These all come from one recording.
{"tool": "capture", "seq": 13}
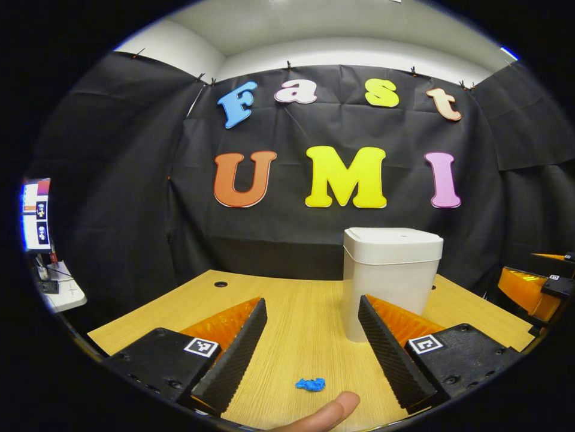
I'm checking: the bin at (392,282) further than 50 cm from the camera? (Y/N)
N.

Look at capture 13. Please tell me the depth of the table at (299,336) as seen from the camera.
The estimated depth of the table at (299,336) from the camera is 35.7 cm.

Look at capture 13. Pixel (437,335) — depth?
The estimated depth of pixel (437,335) from the camera is 5.5 cm.

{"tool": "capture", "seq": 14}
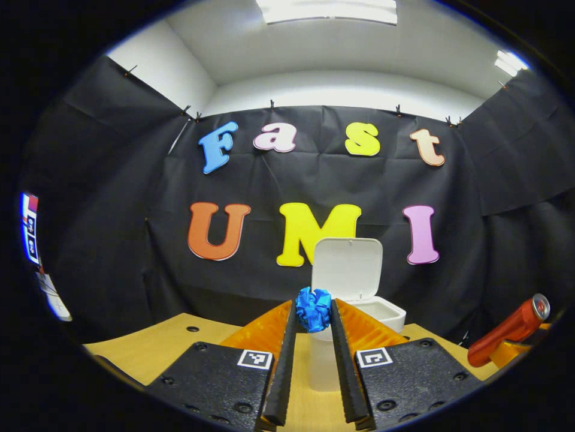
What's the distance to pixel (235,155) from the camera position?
The distance between the lens and pixel (235,155) is 88.0 cm.

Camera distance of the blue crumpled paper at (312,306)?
The camera's distance to the blue crumpled paper at (312,306) comes out to 13.3 cm.

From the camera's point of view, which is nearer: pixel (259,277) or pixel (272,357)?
Pixel (259,277) and pixel (272,357) differ in depth, and the closer of them is pixel (272,357).

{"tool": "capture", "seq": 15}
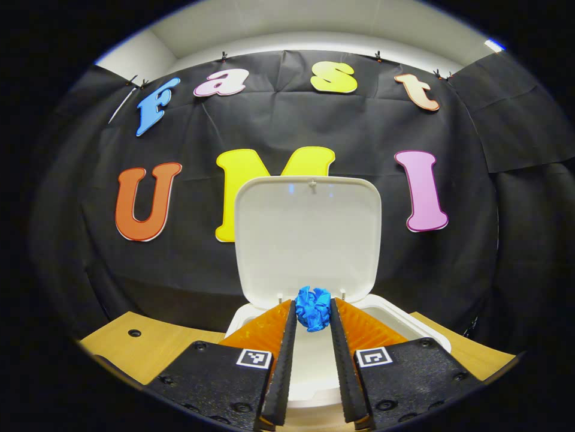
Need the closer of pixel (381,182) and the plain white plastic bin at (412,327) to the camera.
Comparing pixel (381,182) with the plain white plastic bin at (412,327), the nearer to the camera is the plain white plastic bin at (412,327).

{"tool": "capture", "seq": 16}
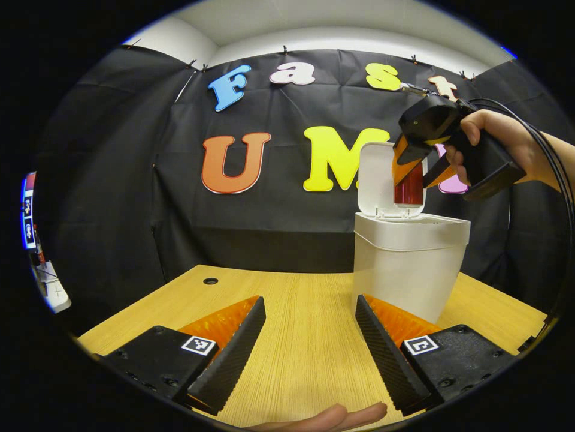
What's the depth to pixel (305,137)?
Looking through the camera, pixel (305,137) is about 68.4 cm away.

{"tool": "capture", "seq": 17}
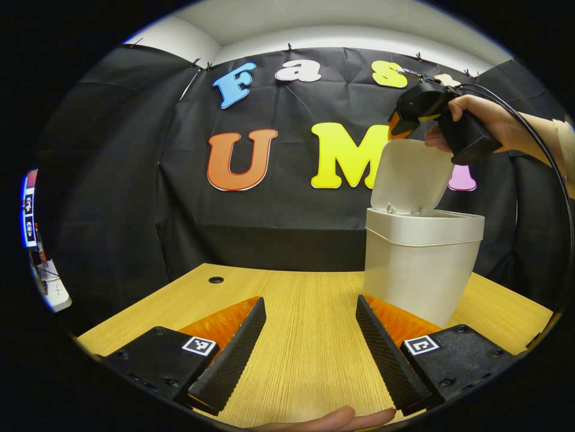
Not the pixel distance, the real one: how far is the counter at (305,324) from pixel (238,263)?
In the real scene, the counter at (305,324) and pixel (238,263) are separated by 43.3 cm, point to point.

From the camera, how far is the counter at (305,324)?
Seen from the camera, the counter at (305,324) lies at a depth of 34.1 cm.

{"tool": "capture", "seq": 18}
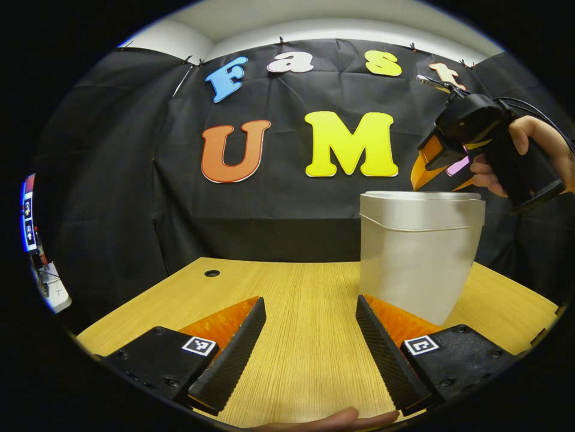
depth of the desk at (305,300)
Seen from the camera, the desk at (305,300) lies at a depth of 40.5 cm.

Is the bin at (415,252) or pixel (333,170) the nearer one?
Of the bin at (415,252) and pixel (333,170), the lower depth value goes to the bin at (415,252).

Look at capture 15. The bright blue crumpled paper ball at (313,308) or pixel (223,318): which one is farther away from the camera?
When the bright blue crumpled paper ball at (313,308) and pixel (223,318) are compared by camera distance, the farther is pixel (223,318).

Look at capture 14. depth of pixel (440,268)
Pixel (440,268) has a depth from the camera of 61.8 cm.

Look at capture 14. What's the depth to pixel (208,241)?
Pixel (208,241) is at a depth of 76.7 cm.

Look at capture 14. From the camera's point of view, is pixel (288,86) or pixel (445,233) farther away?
Between pixel (445,233) and pixel (288,86), the one lying at greater depth is pixel (288,86).

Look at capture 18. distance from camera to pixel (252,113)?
From where the picture was taken, pixel (252,113) is about 66.2 cm away.

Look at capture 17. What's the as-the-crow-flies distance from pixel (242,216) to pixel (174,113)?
The 3D distance between pixel (242,216) and pixel (174,113) comes to 70.2 cm.

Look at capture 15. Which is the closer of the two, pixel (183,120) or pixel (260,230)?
Between pixel (183,120) and pixel (260,230), the one closer to the camera is pixel (260,230).

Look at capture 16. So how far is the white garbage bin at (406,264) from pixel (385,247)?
The distance of the white garbage bin at (406,264) from pixel (385,247) is about 4.4 cm.

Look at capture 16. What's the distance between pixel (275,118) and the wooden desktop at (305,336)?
The straight-line distance between pixel (275,118) and the wooden desktop at (305,336) is 82.0 cm.

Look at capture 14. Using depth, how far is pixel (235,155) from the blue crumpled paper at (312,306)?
The distance separating pixel (235,155) and the blue crumpled paper at (312,306) is roughly 89.9 cm.

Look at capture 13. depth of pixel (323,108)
From the lens, pixel (323,108) is about 75.9 cm away.

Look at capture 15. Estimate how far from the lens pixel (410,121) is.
Judging by eye, pixel (410,121) is 53.7 cm from the camera.

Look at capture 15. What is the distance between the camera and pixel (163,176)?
The camera's distance to pixel (163,176) comes out to 50.3 cm.

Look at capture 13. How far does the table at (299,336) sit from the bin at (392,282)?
A straight line from the bin at (392,282) to the table at (299,336) would be 25.5 cm long.

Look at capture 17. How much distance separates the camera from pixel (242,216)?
The camera depth at pixel (242,216) is 69.7 cm.

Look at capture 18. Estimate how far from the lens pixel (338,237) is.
From where the picture was taken, pixel (338,237) is about 64.3 cm away.

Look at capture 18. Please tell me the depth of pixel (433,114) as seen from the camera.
In camera coordinates, pixel (433,114) has a depth of 55.6 cm.

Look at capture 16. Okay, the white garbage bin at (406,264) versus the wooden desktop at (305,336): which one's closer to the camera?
Measured from the camera, the closer of the white garbage bin at (406,264) and the wooden desktop at (305,336) is the white garbage bin.

